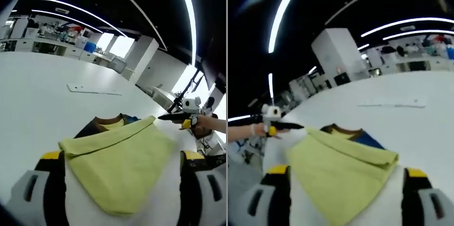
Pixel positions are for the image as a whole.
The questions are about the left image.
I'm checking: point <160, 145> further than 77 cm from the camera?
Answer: No
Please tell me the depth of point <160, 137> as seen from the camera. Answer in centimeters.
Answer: ~35.5 cm
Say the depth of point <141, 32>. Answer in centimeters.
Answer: ~339.4 cm
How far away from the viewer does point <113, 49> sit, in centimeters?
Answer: ~538.7 cm
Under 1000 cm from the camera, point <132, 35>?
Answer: Yes
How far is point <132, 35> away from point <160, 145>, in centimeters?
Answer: ~611.3 cm
